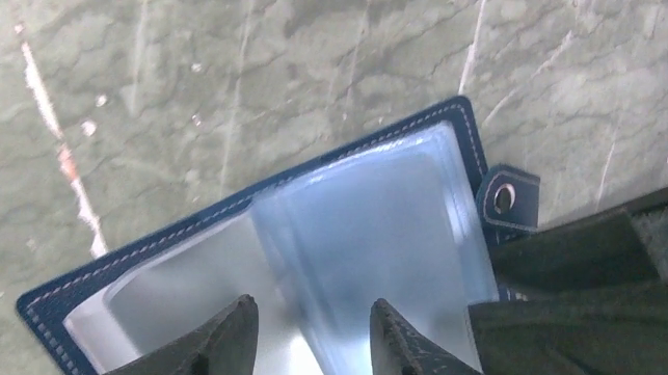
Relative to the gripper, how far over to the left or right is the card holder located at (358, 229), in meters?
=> right 0.015 m
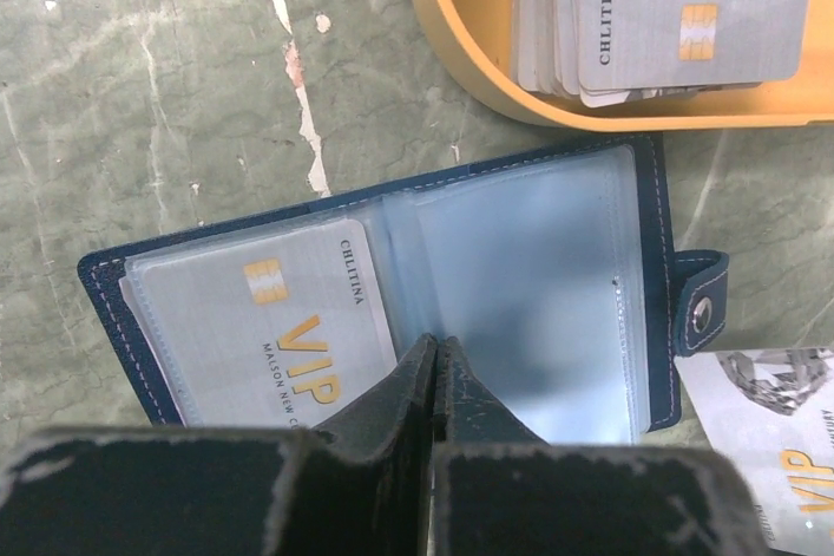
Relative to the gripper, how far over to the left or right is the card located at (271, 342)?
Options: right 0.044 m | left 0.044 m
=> left 0.044 m
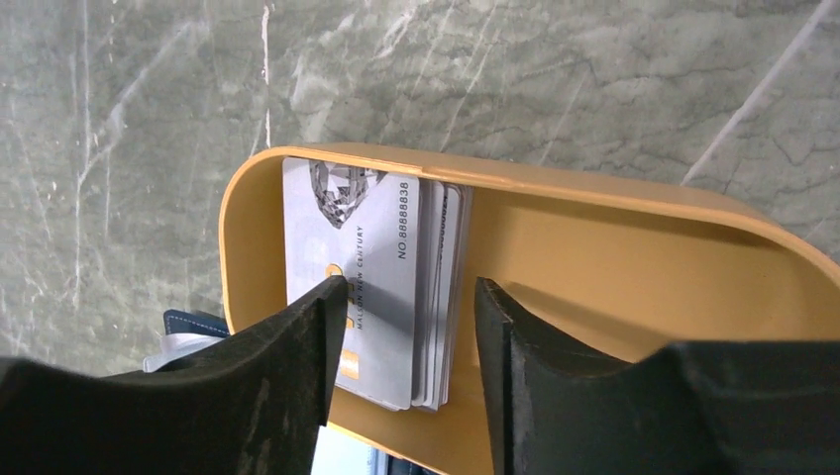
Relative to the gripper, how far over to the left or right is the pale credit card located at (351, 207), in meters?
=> left 0.019 m
